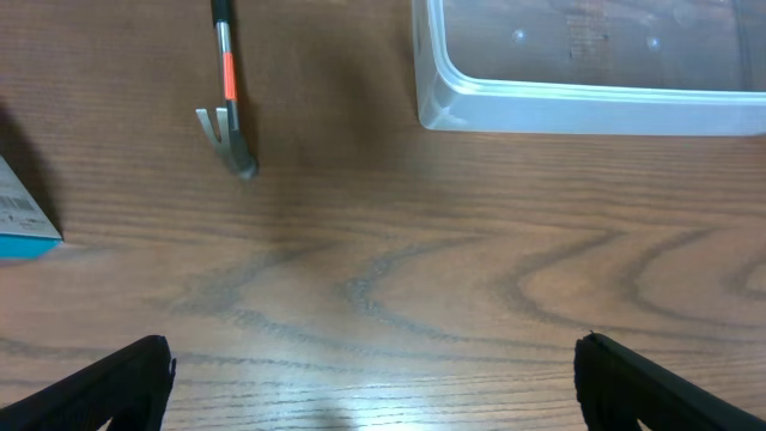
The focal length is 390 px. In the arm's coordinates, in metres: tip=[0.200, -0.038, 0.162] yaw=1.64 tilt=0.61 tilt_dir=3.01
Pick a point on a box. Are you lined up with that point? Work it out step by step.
Box: at (30, 237)
Where the gripper would land if lowered straight down: (347, 300)
Offset right in the image: about -0.184 m
Offset up in the image: about 0.037 m
Image right, in the arm's axes = (cos(yaw), sin(yaw)) = (cos(1.64), sin(1.64)) = (-0.069, 0.998)
Image up, in the arm's axes = (-sin(yaw), cos(yaw)) = (-0.998, -0.069)
Move = offset right * image right + offset up * image up = -0.184 * (-0.069, 0.998) + 0.037 * (-0.998, -0.069) = (-0.024, -0.186) m
Target = tip + move = (0.200, -0.038) + (-0.024, -0.186) = (0.176, -0.224) m
Distance to move = sqrt((-0.024)^2 + (-0.186)^2) = 0.188 m
Lined up (within 0.02 m)? 0.188 >= 0.02, so no
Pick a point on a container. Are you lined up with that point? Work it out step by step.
Container: at (546, 66)
Where the gripper would land if lowered straight down: (347, 300)
Offset right in the image: about 0.153 m
Offset up in the image: about 0.183 m
Image right, in the arm's axes = (cos(yaw), sin(yaw)) = (cos(1.64), sin(1.64)) = (-0.069, 0.998)
Image up, in the arm's axes = (-sin(yaw), cos(yaw)) = (-0.998, -0.069)
Move = offset right * image right + offset up * image up = 0.153 * (-0.069, 0.998) + 0.183 * (-0.998, -0.069) = (-0.193, 0.140) m
Target = tip + move = (0.200, -0.038) + (-0.193, 0.140) = (0.007, 0.102) m
Distance to move = sqrt((-0.193)^2 + 0.140^2) = 0.238 m
Lined up (within 0.02 m)? 0.238 >= 0.02, so no
